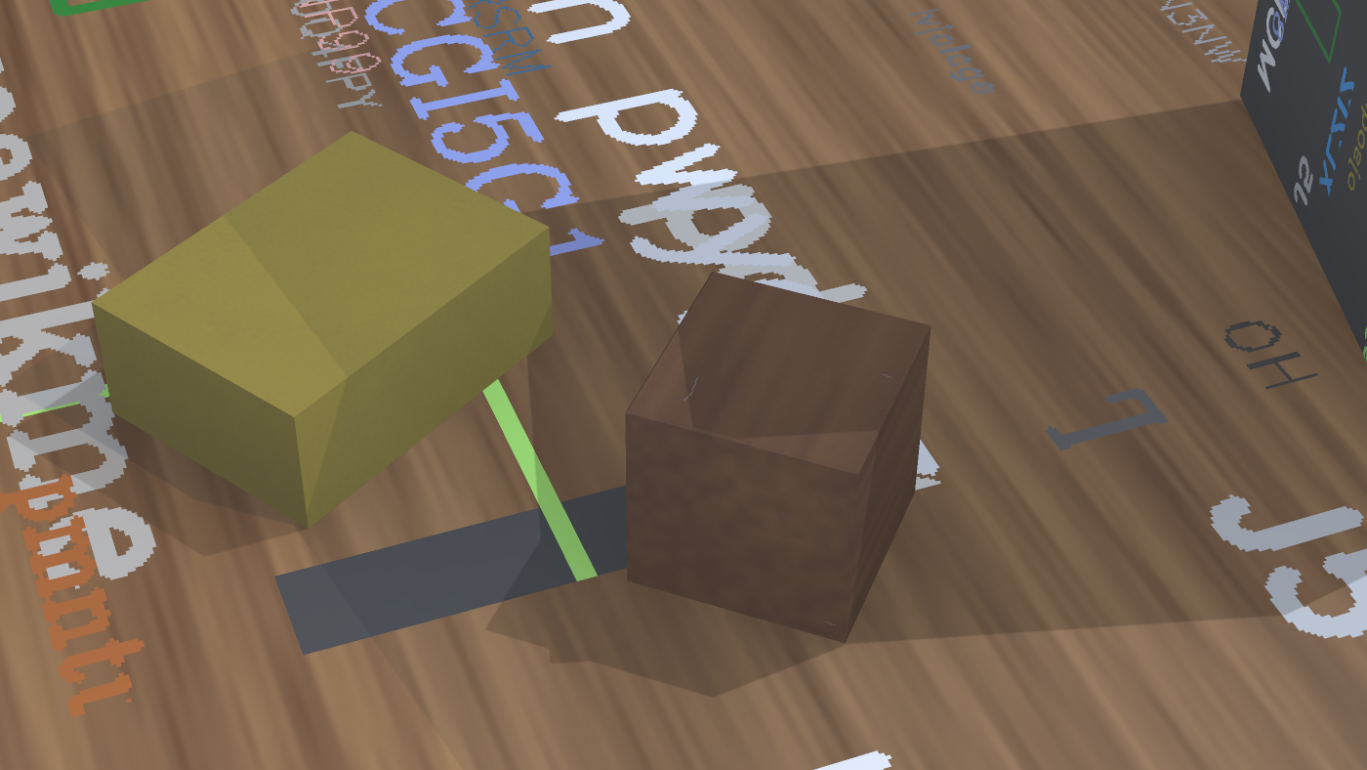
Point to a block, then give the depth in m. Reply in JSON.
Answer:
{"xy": [326, 324], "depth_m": 0.332}

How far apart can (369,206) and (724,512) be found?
0.259 feet

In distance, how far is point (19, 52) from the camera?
16.49 inches

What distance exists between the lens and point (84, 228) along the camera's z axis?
1.252 feet

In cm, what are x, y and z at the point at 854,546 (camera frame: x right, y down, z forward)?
(2.1, 2.0, 30.6)

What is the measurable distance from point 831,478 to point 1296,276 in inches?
4.41

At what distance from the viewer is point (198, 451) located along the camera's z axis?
1.113 feet

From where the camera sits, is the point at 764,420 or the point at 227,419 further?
the point at 227,419

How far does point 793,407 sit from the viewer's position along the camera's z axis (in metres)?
0.305

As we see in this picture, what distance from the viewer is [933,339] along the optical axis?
1.191 ft

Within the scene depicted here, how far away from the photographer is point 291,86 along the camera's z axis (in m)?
0.412

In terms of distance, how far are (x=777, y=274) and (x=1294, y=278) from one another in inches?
3.13

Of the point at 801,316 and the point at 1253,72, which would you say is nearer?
the point at 801,316

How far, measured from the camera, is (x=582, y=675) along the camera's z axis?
0.312m

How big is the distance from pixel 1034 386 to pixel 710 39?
0.336 feet

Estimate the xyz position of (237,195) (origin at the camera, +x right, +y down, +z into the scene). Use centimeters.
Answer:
(-7.1, -3.0, 38.8)

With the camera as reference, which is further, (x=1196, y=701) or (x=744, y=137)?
(x=744, y=137)

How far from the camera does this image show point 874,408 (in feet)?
1.000
